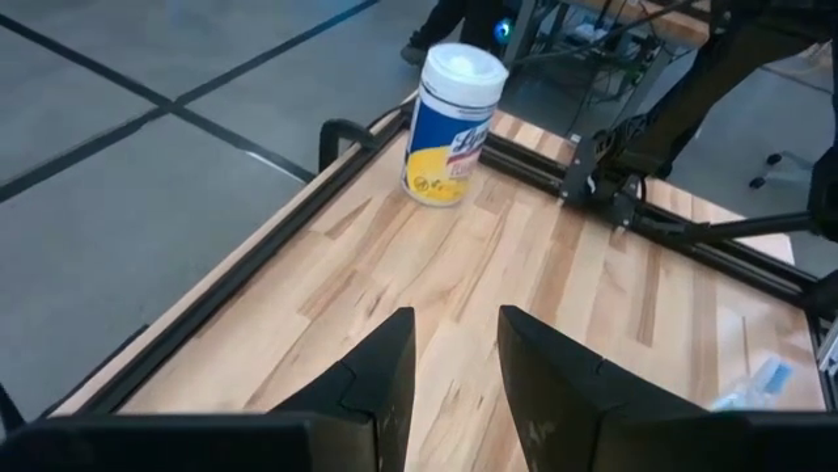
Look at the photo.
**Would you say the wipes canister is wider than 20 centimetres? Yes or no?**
No

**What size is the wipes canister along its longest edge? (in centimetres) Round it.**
About 23 centimetres, I think.

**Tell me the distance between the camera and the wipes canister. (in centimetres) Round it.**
Its depth is about 52 centimetres.

